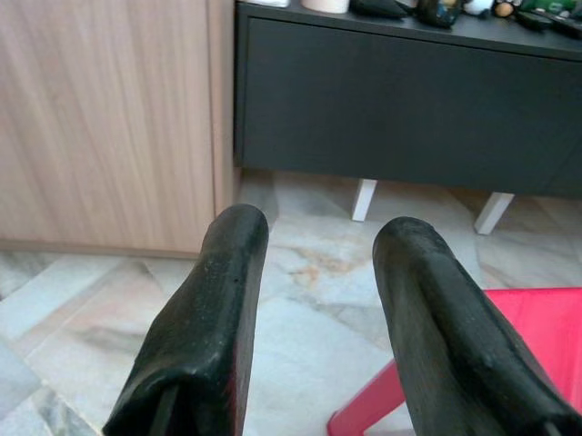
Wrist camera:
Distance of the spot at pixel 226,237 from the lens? 8.1 cm
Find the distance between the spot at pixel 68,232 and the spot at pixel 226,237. 83.3 cm
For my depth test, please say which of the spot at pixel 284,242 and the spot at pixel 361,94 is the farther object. the spot at pixel 284,242
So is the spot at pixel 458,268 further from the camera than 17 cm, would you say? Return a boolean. false
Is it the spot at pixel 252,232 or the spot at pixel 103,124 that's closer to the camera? the spot at pixel 252,232
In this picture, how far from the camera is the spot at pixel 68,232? 77.6 cm
